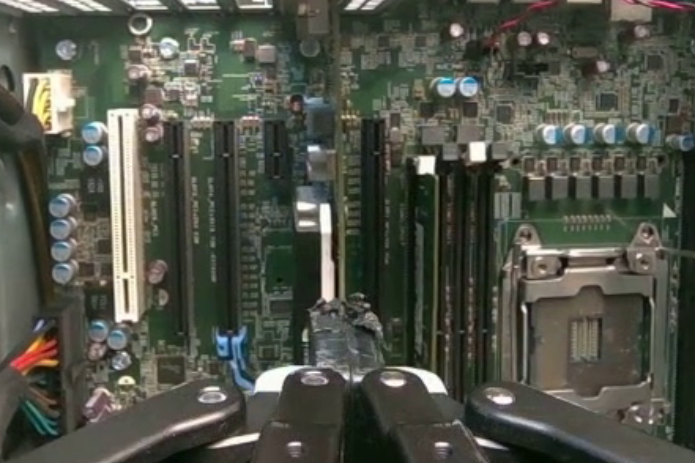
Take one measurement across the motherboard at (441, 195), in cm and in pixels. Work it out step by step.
Real size ≈ 27.6 cm
Opposite edges: (50, 176), (686, 207)
Apparent size = √((686 - 50)² + (207 - 176)²) = 637 px
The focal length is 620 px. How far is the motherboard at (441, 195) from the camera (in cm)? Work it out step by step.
Distance from the camera = focal length × real size / apparent size = 620 × 27.6 / 637 = 26.9 cm
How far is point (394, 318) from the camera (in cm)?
26.8
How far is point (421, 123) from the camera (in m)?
0.265
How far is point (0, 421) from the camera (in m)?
0.199
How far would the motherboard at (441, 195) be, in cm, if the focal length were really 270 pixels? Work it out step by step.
Distance from the camera = focal length × real size / apparent size = 270 × 27.6 / 637 = 11.7 cm
